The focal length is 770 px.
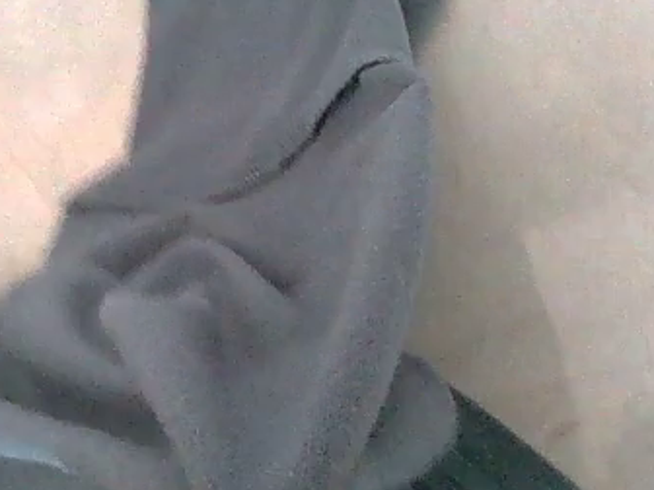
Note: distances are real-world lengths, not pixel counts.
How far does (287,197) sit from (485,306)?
0.213 feet

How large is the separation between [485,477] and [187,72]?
164 mm

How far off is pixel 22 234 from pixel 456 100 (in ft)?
0.576

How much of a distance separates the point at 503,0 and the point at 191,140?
0.107 meters

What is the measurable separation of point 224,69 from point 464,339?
0.387ft

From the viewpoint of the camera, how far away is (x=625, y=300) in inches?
8.48

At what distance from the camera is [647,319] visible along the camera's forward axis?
0.697 feet

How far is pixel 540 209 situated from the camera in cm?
22.9

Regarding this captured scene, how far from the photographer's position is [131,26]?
0.301m

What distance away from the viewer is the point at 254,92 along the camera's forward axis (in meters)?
0.247

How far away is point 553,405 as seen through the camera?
0.215m

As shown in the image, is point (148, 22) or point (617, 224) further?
point (148, 22)

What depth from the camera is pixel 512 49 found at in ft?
0.797

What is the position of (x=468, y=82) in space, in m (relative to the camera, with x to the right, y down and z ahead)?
(0.042, -0.050, 0.245)

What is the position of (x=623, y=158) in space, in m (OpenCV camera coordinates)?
(0.080, -0.024, 0.224)

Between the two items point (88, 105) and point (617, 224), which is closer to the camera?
point (617, 224)

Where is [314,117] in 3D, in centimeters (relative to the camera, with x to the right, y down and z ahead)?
(-0.4, -3.7, 22.4)

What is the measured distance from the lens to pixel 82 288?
0.236 m

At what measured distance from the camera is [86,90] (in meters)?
0.302

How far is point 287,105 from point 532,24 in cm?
7.8
